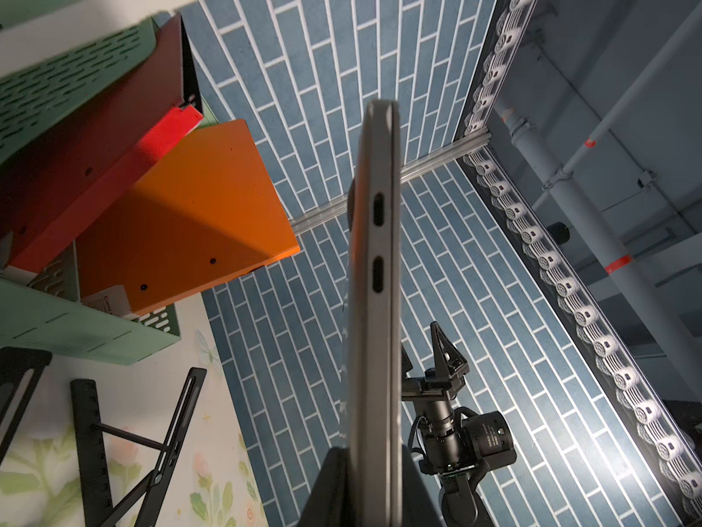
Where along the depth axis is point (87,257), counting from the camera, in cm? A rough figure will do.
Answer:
Maybe 39 cm.
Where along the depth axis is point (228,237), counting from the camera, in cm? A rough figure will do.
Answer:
Maybe 42 cm.
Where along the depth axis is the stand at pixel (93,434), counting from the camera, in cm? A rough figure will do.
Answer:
Maybe 36 cm.
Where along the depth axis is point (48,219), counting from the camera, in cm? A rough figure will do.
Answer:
Maybe 27 cm.
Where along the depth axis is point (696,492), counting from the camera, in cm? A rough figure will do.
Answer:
Maybe 56 cm.
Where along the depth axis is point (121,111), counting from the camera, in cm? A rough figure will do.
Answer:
Maybe 28 cm.
